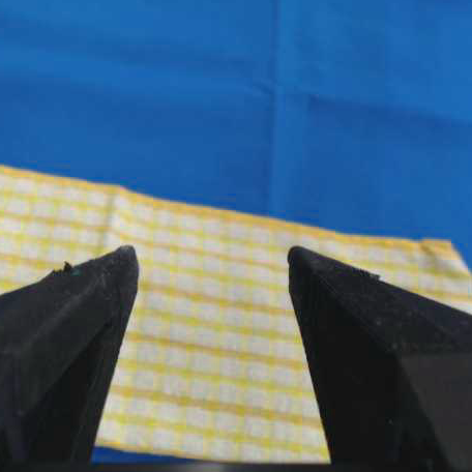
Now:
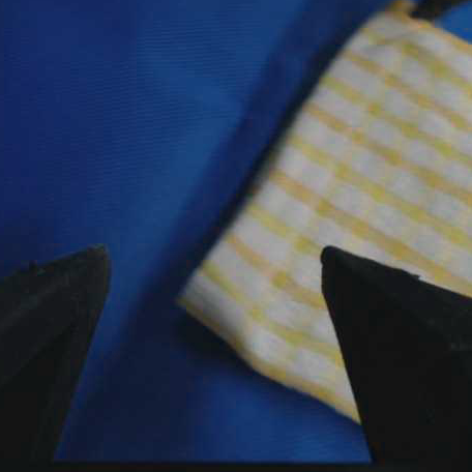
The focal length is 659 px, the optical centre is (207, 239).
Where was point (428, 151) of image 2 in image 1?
out of view
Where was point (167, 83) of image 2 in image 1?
out of view
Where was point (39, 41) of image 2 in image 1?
out of view
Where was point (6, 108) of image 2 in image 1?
out of view
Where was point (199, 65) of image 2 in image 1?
out of view
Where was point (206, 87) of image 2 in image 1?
out of view
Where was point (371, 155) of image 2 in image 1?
out of view
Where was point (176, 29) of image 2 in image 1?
out of view
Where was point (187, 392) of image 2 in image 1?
out of view
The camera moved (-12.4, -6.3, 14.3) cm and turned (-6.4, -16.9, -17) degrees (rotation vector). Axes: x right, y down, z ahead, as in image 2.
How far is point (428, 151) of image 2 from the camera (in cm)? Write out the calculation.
Match in image 1: out of view, so can't triangulate
Depth ~ 22.0 cm
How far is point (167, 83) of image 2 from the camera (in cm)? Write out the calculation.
Match in image 1: out of view, so can't triangulate
Depth ~ 22.9 cm
